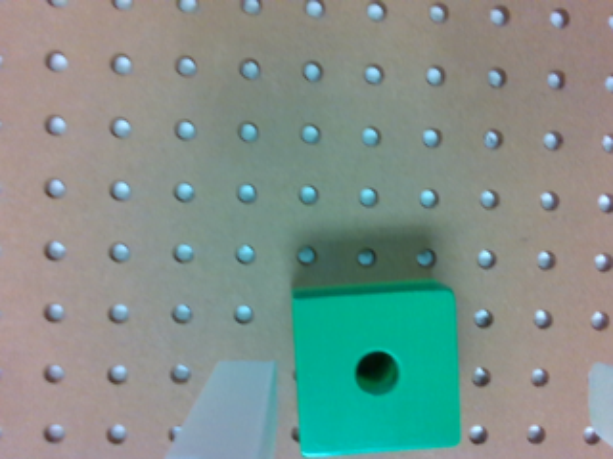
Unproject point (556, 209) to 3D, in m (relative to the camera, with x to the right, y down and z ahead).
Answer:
(0.104, -0.008, 0.249)

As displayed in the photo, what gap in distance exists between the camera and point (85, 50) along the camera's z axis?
0.234m

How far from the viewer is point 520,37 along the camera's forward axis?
0.243m

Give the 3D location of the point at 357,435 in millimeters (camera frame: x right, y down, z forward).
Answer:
(18, 77, 218)

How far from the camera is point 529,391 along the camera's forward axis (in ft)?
0.830

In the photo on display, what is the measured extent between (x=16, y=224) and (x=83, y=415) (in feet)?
0.271

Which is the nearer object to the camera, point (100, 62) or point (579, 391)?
point (100, 62)

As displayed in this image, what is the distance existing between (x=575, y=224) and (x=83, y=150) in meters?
0.205

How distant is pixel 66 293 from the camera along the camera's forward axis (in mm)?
239

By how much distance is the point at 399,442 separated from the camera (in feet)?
0.719

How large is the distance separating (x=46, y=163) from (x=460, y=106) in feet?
0.554

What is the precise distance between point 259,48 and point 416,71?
0.212 feet

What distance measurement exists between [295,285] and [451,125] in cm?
9.3

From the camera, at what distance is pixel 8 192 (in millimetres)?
235

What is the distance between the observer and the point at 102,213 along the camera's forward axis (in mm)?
238

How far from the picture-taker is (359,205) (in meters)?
0.243

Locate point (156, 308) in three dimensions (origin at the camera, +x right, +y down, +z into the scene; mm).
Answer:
(-62, 33, 241)

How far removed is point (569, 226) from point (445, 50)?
0.297ft

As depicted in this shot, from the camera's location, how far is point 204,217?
9.45 inches
